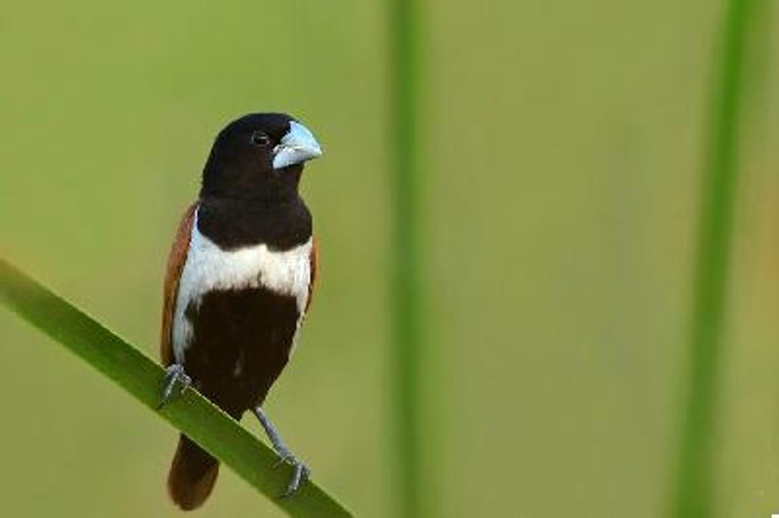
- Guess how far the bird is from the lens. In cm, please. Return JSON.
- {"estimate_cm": 67}
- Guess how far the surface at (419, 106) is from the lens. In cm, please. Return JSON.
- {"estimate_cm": 50}
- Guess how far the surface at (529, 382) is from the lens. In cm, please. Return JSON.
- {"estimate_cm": 78}
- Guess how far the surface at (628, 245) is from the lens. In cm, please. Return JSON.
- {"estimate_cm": 74}
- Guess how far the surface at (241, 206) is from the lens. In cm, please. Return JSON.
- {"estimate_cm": 68}
